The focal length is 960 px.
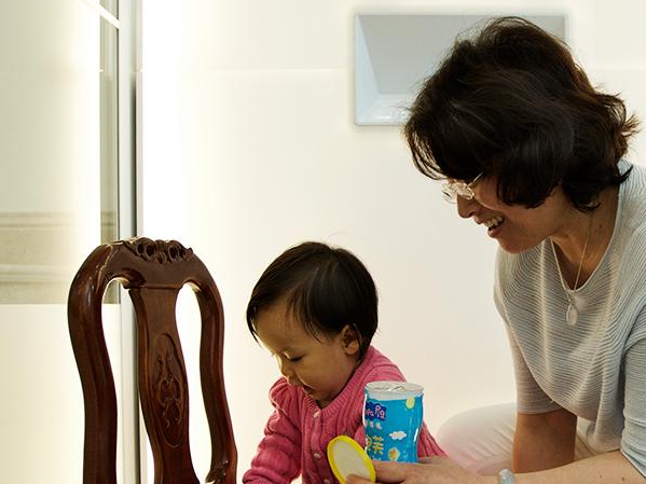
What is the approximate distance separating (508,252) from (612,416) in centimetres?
31

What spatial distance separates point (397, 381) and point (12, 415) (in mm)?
655

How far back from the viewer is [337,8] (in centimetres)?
222

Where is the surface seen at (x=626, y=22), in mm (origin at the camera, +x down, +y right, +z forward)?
(-501, 690, 2146)

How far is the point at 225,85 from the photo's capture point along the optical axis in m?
2.25

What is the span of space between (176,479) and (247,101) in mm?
975

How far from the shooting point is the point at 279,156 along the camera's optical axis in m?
2.22

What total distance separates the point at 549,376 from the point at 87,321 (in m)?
0.71

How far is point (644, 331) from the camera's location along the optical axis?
126 centimetres

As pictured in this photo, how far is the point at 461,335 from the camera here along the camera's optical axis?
215 cm

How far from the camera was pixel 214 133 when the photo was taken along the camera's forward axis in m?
2.25

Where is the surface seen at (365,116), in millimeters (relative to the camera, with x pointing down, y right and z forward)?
(-279, 100, 2186)

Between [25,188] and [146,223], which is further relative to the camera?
[146,223]

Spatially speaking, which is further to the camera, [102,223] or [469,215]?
[102,223]

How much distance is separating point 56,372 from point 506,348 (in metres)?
0.95

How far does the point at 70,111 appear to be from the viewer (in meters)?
1.99

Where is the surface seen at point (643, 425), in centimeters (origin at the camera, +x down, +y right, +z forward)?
(25, 44, 125)

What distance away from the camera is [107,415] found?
1.32 m

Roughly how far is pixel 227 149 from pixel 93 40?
14.0 inches

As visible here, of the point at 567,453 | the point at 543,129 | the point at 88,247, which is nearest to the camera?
the point at 543,129

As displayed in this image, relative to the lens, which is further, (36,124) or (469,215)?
(36,124)

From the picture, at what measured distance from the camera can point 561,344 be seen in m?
1.45

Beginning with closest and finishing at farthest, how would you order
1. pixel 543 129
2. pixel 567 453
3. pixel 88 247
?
pixel 543 129 < pixel 567 453 < pixel 88 247
